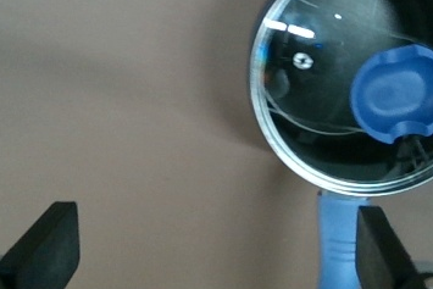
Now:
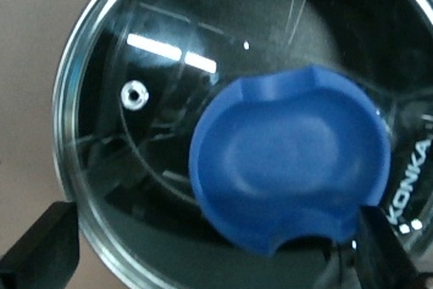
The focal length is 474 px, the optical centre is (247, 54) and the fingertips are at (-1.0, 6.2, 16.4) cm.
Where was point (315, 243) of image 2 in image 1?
[410, 139]
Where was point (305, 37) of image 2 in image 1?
[381, 16]
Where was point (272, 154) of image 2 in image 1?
[391, 91]
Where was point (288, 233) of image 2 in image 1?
[398, 132]
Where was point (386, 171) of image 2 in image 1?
out of view
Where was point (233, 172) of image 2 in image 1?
[370, 101]
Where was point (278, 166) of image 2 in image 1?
[394, 98]
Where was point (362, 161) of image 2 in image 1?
out of view
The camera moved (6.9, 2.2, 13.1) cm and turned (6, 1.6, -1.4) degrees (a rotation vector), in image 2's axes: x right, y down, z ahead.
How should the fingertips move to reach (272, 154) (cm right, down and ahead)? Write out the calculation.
Same point in image 1: (391, 91)
Lens distortion: small
Without the rotation = (391, 91) rotated by (-6, -1.6, 1.4) degrees = (377, 144)
Shift in x = 377 - 272 = 105 px
Pixels from centre = 377 - 247 = 130 px
Depth = (focal length * move right - pixels from centre * move ahead) / shift = (474 * 6.9 - 130 * 13.1) / 105 = (3270.6 - 1703) / 105 = 1567.6 / 105 = 14.9 cm
Right of the camera = (x - centre x) * depth / focal length = (272 - 247) * 14.9 / 474 = 0.8 cm
Down from the camera = (y - centre y) * depth / focal length = (154 - 54) * 14.9 / 474 = 3.1 cm
Offset = (right, down, depth) - fingertips = (0.8, 3.1, 14.9) - (-1.0, 6.2, 16.4) = (1.8, -3.1, -1.5) cm
If I closed now, would that point be between the fingertips? no
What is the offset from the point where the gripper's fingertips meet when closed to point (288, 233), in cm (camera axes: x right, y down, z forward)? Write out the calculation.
Same point in image 1: (398, 132)
Lens distortion: small
Without the rotation = (398, 132) rotated by (-6, -1.6, 1.4) degrees = (384, 187)
Shift in x = 384 - 288 = 96 px
Pixels from centre = 384 - 247 = 137 px
Depth = (focal length * move right - pixels from centre * move ahead) / shift = (474 * 6.9 - 137 * 13.1) / 96 = (3270.6 - 1794.7) / 96 = 1475.9 / 96 = 15.4 cm
Right of the camera = (x - centre x) * depth / focal length = (288 - 247) * 15.4 / 474 = 1.3 cm
Down from the camera = (y - centre y) * depth / focal length = (233 - 54) * 15.4 / 474 = 5.8 cm
Offset = (right, down, depth) - fingertips = (1.3, 5.8, 15.4) - (-1.0, 6.2, 16.4) = (2.3, -0.4, -1.0) cm
If I closed now, would that point be between the fingertips? maybe
